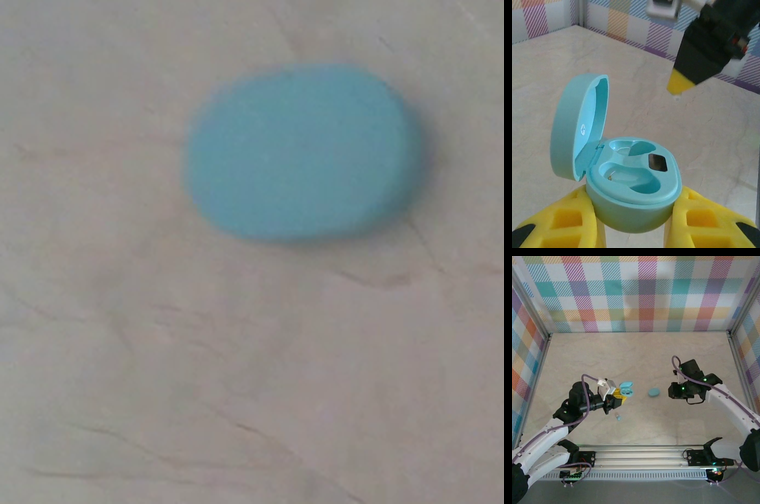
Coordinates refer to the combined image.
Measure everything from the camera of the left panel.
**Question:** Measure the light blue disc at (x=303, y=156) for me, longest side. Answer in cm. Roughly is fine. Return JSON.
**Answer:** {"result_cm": 6}

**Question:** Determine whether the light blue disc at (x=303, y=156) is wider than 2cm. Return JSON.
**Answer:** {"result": true}

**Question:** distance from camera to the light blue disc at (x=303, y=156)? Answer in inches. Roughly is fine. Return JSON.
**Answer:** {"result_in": 8}

